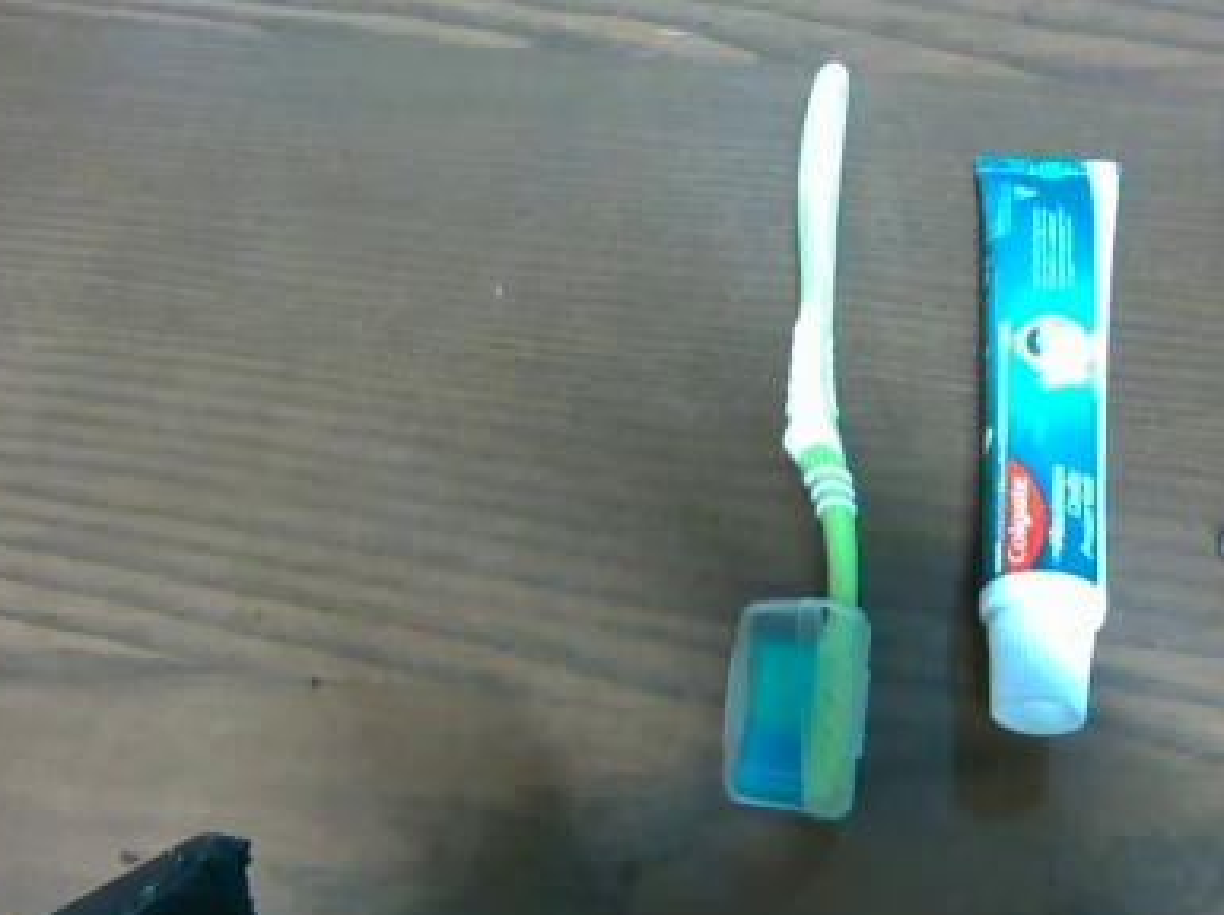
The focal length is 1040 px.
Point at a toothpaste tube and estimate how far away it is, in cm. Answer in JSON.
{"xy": [1047, 198], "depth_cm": 23.3}
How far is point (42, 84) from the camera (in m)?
0.275
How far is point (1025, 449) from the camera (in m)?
0.194
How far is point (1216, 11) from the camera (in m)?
0.282
